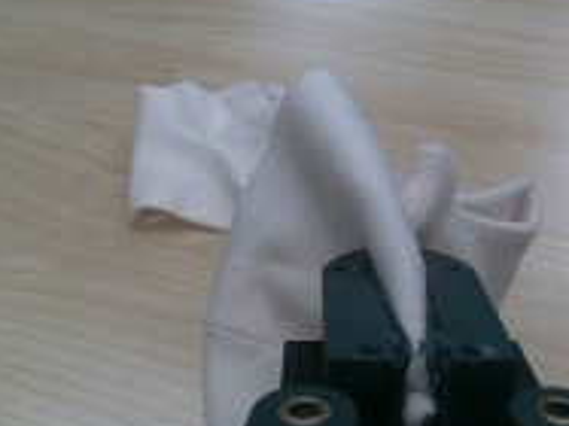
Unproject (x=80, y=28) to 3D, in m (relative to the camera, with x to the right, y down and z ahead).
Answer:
(-0.130, -0.118, 0.452)

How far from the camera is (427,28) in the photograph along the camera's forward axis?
0.413 metres

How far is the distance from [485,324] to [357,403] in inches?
0.78

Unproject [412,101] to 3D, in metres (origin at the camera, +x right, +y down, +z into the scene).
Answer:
(0.069, -0.059, 0.356)

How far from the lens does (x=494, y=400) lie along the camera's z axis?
2.87 inches

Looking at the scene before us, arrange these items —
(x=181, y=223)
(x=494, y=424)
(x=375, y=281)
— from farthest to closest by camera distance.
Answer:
(x=181, y=223) → (x=375, y=281) → (x=494, y=424)

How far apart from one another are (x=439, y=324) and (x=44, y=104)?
0.350 m

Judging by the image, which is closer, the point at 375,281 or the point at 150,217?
the point at 375,281

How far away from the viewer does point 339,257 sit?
0.111 metres

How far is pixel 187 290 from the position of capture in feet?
0.896

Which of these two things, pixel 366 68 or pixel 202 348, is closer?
pixel 202 348

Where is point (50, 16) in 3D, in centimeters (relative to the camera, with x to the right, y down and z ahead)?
(-15.6, -13.1, 47.0)

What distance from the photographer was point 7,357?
0.845ft

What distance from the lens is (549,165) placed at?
0.308 metres

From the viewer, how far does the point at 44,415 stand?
236 millimetres

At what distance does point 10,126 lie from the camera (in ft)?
1.232

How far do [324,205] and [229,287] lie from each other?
2.7 centimetres

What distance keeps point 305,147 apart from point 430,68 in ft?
0.903

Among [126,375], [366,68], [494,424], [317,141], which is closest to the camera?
[494,424]

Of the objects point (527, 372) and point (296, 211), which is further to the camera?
point (296, 211)

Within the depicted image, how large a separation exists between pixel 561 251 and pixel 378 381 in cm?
21.8

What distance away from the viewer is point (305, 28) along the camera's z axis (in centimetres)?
42.6

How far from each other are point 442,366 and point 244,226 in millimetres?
70
